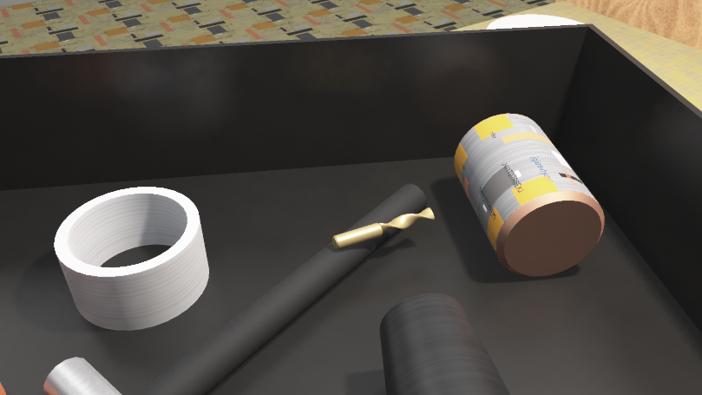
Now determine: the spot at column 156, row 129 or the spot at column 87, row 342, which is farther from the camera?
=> spot at column 156, row 129
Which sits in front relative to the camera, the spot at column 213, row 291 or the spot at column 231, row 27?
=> spot at column 213, row 291
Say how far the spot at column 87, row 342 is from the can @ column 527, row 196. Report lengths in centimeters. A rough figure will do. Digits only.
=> 29
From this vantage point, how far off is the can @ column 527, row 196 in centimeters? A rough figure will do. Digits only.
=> 39
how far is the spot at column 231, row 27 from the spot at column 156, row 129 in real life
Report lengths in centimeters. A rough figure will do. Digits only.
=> 237
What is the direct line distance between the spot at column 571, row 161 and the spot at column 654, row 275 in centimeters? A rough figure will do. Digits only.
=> 14
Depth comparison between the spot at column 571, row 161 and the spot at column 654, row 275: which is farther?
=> spot at column 571, row 161
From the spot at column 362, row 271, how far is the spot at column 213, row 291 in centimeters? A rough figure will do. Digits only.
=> 10
